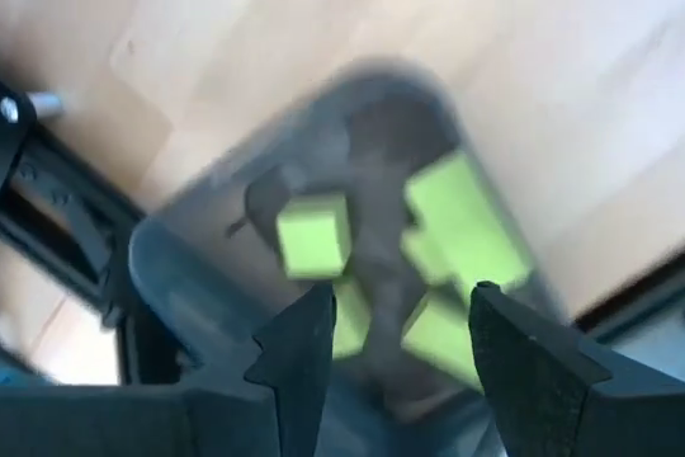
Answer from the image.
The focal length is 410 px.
estimated depth of the tray at [189, 255] = 9.4 inches.
lateral correction for the tray at [189, 255] = Left.
